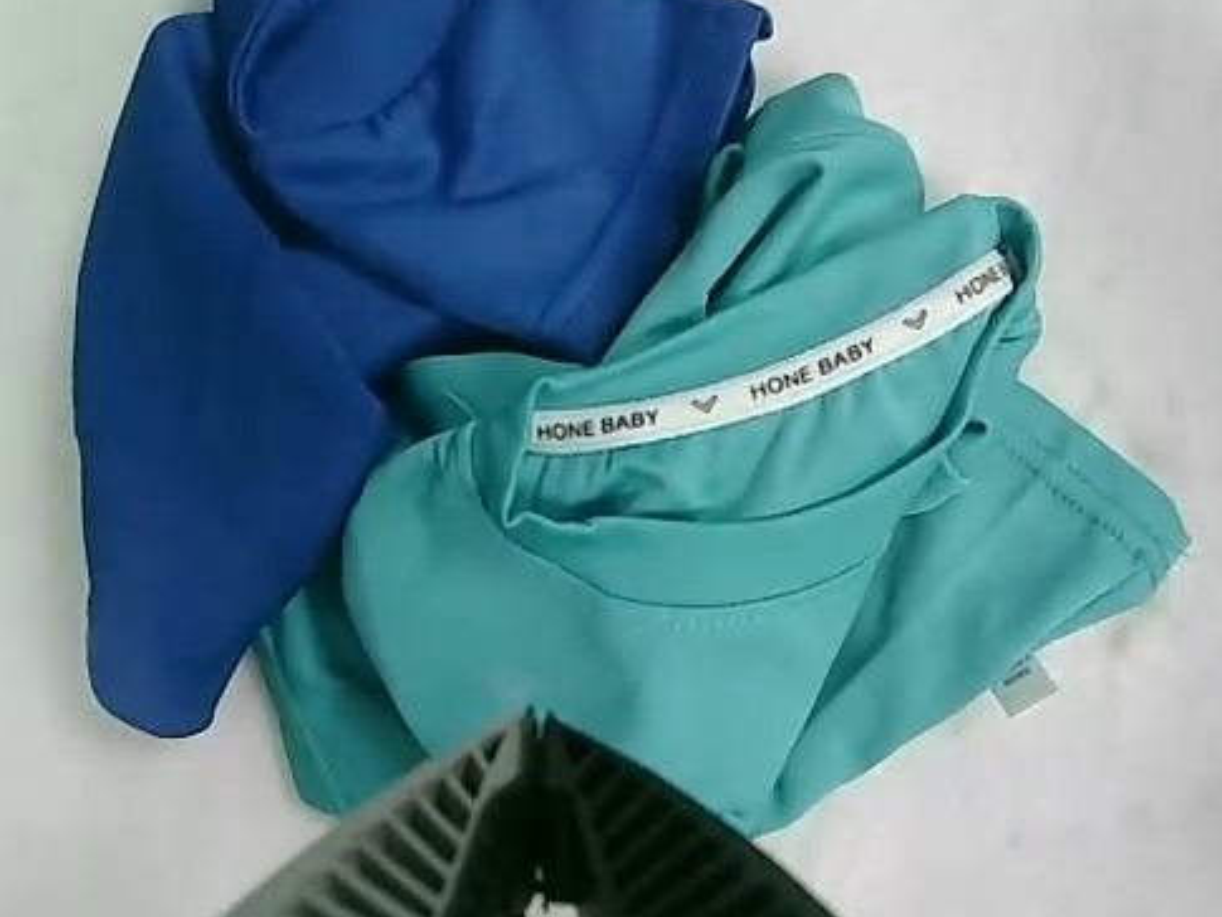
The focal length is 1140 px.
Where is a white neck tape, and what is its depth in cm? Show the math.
Location: (789, 384)
Edges: (539, 453), (1012, 287)
Size in the image = sqrt((1012 - 539)**2 + (453 - 287)**2) = 501 px
True size ~ 11.0 cm
Depth = focal length * true size / size in the image = 1140 * 11.0 / 501 = 25.0 cm
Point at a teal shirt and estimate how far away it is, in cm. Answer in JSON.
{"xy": [744, 547], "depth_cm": 24.8}
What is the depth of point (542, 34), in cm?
27.9
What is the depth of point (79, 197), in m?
0.345
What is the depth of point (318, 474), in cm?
26.9
